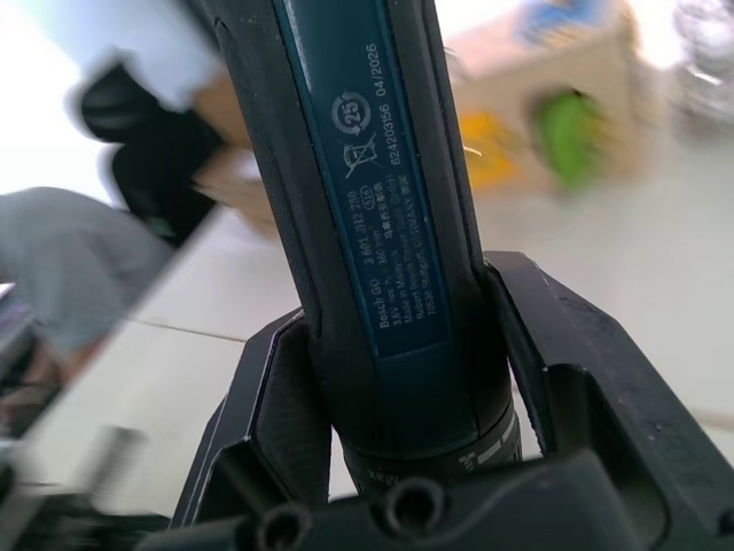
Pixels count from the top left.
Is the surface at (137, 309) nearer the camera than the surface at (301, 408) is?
No.
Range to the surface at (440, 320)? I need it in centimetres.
7.0 cm.
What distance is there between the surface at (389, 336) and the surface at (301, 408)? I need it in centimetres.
1.9 cm.
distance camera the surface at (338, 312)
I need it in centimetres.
6.9 cm.
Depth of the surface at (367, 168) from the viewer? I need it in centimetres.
6.3 cm.
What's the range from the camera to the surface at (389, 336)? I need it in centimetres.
6.9 cm.
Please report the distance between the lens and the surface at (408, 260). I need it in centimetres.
6.6 cm.
